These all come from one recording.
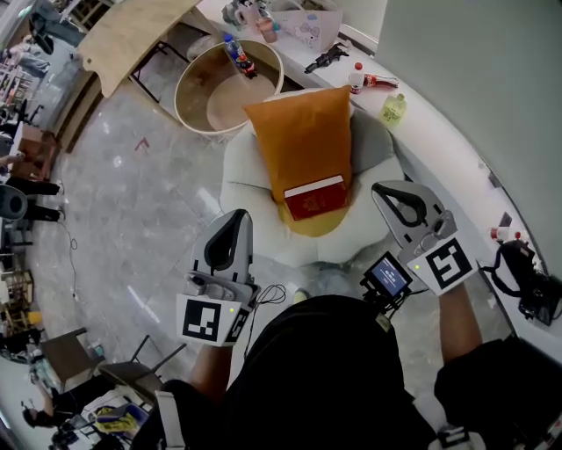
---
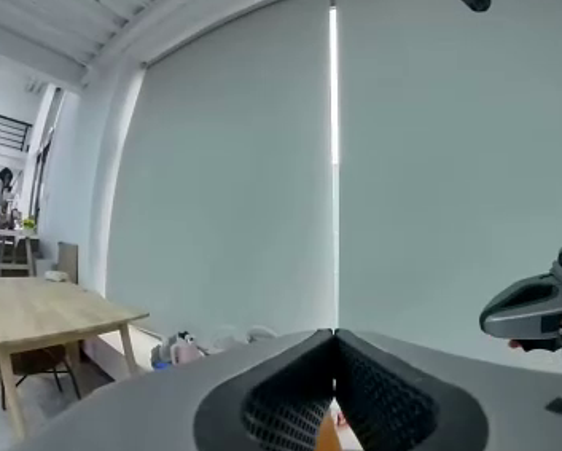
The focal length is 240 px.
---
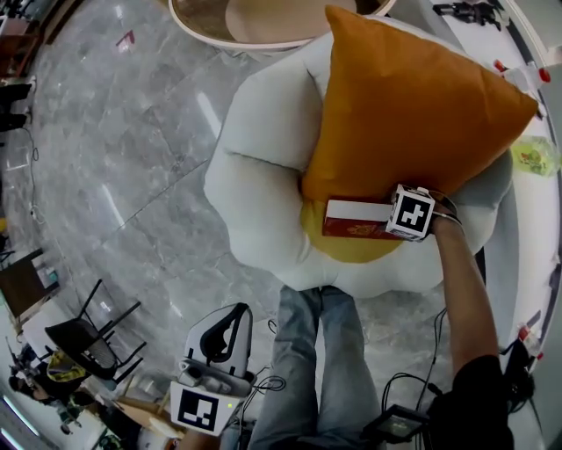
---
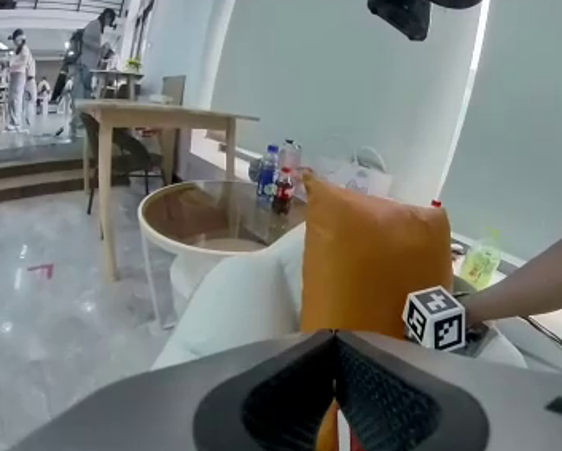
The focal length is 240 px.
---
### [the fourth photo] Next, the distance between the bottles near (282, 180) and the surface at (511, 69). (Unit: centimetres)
Roughly 89.4 cm.

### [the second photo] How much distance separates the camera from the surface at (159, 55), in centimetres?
Roughly 169.4 cm.

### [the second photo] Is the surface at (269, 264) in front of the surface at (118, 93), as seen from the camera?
Yes.

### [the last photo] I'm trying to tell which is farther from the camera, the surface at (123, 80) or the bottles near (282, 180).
The surface at (123, 80).

